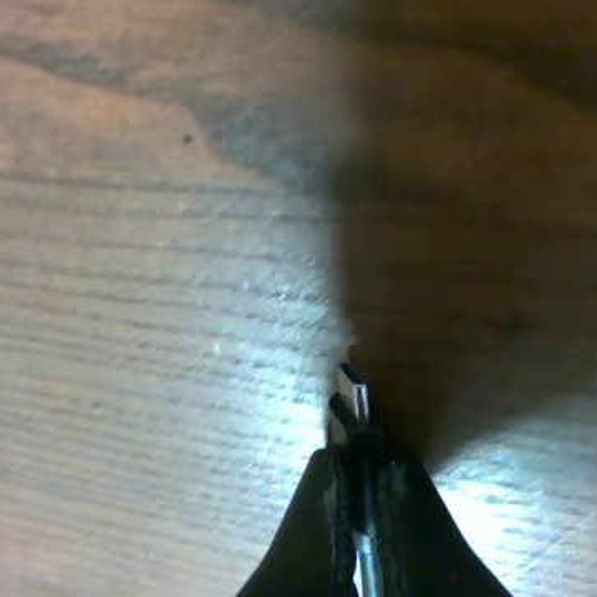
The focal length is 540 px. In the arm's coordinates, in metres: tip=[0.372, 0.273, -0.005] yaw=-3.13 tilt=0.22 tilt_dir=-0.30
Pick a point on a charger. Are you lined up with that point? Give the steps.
Charger: at (355, 393)
Going straight down, the gripper lands at: (354, 475)
Gap right in the image ≈ 0.001 m
Gap up in the image ≈ 0.019 m
Image right, in the arm's axes = (cos(yaw), sin(yaw)) = (cos(-3.13), sin(-3.13)) = (-1.000, -0.012)
Image up, in the arm's axes = (-sin(yaw), cos(yaw)) = (0.012, -1.000)
Move = gap right × image right + gap up × image up = 0.001 × (-1.000, -0.012) + 0.019 × (0.012, -1.000) = (-0.001, -0.019) m
New position = tip + move = (0.372, 0.273) + (-0.001, -0.019) = (0.371, 0.254) m
Length of the move = √((-0.001)² + (-0.019)²) = 0.019 m
Lined up (within 0.02 m)? 0.019 < 0.02, so yes
